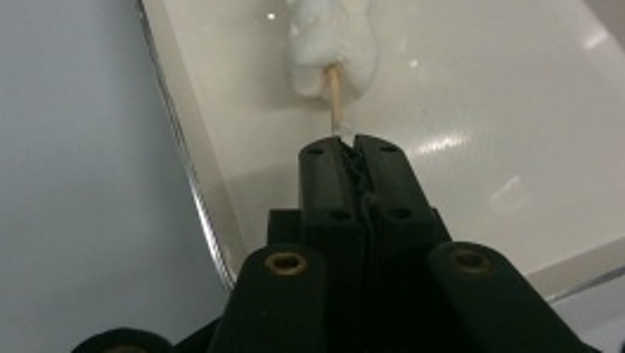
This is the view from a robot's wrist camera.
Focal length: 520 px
(1) How far from the camera would you say point (218, 252) is?
Solution: 10.2 cm.
(2) From the camera's point of view, which is nearer: point (119, 55) or point (420, 254)?
Solution: Point (420, 254).
(3) how far behind point (365, 318), depth-wise, is point (526, 13)?
Solution: 9.1 cm.
(4) How far off is point (427, 93) from whoever took this picture?
Solution: 15.2 cm.
